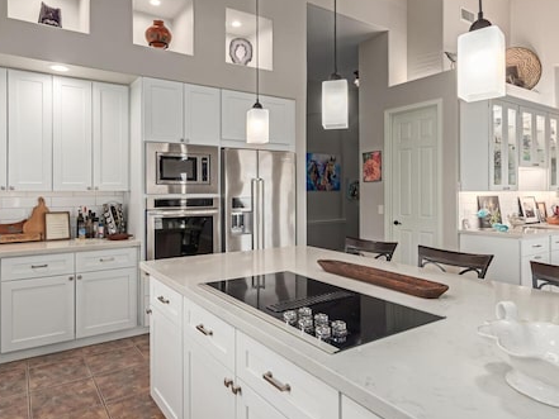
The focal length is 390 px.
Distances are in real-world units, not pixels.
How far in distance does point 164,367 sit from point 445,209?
11.9ft

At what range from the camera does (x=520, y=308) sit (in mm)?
1588

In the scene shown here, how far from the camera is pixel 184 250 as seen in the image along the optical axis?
3818 mm

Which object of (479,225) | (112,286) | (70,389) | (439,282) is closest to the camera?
(439,282)

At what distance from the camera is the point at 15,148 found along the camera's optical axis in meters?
3.12

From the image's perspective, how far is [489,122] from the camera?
14.9 feet

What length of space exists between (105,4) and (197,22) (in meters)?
0.89

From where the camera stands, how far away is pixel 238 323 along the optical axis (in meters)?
1.42

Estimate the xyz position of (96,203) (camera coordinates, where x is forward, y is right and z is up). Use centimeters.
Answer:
(382, -184, 6)

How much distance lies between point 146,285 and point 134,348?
540mm

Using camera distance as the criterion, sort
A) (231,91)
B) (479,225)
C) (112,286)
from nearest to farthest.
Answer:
(112,286) → (231,91) → (479,225)

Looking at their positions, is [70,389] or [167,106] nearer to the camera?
[70,389]

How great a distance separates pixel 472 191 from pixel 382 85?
1818 mm

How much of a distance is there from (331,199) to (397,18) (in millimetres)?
3327

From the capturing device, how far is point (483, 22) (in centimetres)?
156

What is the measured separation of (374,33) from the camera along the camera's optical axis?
540 centimetres

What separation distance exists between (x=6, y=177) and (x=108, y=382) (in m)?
1.86

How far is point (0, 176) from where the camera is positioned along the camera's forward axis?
121 inches

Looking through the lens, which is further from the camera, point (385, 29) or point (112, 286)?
point (385, 29)

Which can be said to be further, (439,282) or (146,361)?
(146,361)

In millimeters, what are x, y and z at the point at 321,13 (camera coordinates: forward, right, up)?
(4893, 513, 2469)

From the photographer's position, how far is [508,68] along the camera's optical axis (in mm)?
5393

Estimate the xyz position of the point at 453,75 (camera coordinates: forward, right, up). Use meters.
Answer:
(4.52, 1.92, 1.51)
